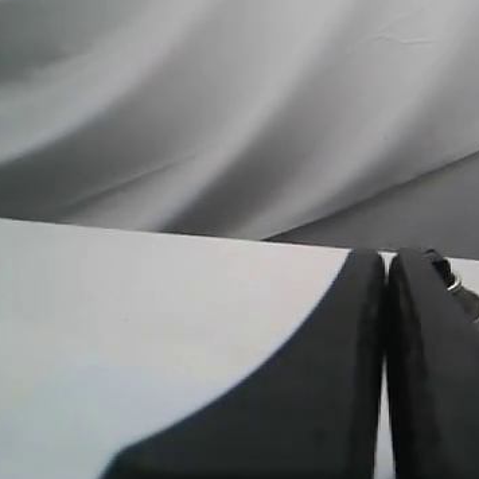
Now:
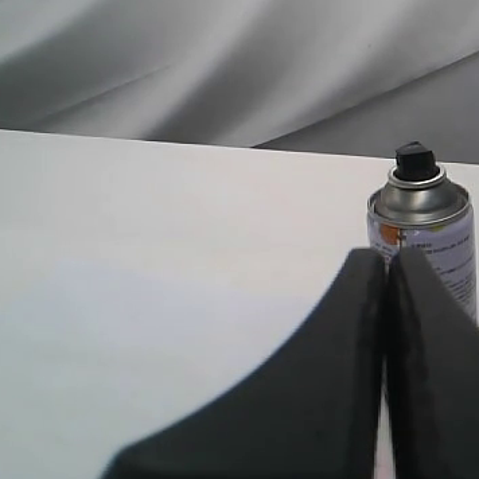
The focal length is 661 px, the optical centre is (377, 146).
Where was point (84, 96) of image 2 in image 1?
[106, 185]
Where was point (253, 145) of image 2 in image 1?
[267, 238]
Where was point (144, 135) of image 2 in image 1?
[161, 227]
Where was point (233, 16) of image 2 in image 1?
[253, 110]
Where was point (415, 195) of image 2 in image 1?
hidden
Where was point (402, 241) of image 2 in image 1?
hidden
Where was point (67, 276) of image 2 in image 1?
[79, 375]
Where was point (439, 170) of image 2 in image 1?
[455, 278]
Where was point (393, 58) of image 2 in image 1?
[408, 151]
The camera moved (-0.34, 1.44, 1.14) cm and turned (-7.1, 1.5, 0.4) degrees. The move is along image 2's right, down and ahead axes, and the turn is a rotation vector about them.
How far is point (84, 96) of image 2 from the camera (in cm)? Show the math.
In image 1: (106, 185)
Lens distortion: small
Without the rotation = (106, 185) rotated by (7.1, -1.5, -0.4) degrees = (85, 105)
Parallax in y = 105 - 96 = 9 px, too small to triangulate
Depth by eye ≈ 117.2 cm
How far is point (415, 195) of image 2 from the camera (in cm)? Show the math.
In image 1: hidden, so can't triangulate
Depth by eye ≈ 35.3 cm
